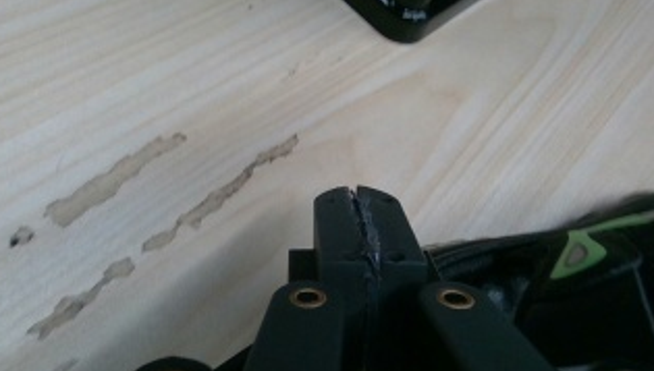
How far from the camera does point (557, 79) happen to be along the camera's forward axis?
0.668 feet

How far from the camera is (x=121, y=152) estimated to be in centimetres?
13.8

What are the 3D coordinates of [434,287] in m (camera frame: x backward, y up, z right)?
(-0.076, -0.017, 0.018)

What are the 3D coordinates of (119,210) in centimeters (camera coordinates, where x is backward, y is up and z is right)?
(-13.1, -0.7, -6.1)

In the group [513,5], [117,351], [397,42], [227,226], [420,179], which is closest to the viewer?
[117,351]

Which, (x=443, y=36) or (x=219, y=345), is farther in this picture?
(x=443, y=36)

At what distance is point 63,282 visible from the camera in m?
0.119

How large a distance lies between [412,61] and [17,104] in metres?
0.142

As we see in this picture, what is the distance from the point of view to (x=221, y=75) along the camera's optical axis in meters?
0.159

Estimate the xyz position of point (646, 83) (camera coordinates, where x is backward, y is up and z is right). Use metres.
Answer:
(-0.218, 0.048, 0.152)

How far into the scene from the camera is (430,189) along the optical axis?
0.161 m

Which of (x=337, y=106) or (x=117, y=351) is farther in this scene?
(x=337, y=106)

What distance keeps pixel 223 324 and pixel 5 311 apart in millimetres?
56

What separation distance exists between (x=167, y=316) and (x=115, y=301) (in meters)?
0.014

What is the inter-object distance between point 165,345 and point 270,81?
0.095 m

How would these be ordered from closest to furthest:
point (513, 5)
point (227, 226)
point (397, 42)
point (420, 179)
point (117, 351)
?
point (117, 351) < point (227, 226) < point (420, 179) < point (397, 42) < point (513, 5)

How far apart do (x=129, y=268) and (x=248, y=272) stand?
33mm

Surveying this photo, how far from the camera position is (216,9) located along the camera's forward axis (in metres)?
0.172

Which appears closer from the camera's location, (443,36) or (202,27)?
(202,27)

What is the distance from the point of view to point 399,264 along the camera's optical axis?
0.079 m

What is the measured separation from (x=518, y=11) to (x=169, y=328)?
205 millimetres

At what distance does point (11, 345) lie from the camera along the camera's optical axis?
0.110 meters

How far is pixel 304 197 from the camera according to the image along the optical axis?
0.147 metres
